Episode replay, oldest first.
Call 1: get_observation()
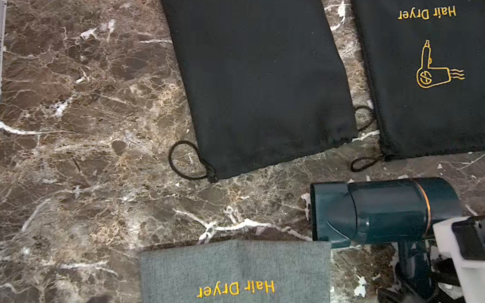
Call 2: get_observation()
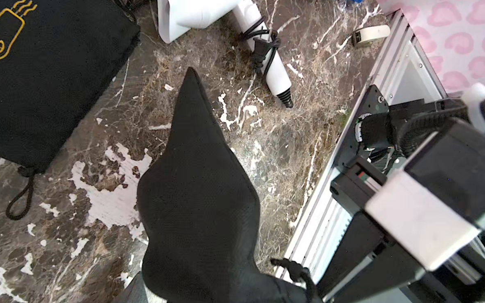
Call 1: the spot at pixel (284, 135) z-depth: 0.362 m
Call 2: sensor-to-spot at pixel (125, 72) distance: 0.339 m
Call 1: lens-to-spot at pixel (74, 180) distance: 0.347 m
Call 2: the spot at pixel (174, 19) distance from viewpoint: 0.331 m
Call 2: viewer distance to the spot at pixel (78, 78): 0.303 m
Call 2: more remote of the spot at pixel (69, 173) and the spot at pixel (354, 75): The spot at pixel (354, 75)
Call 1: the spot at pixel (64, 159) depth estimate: 0.348 m
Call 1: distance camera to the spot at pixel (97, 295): 0.336 m
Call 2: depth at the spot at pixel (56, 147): 0.285 m
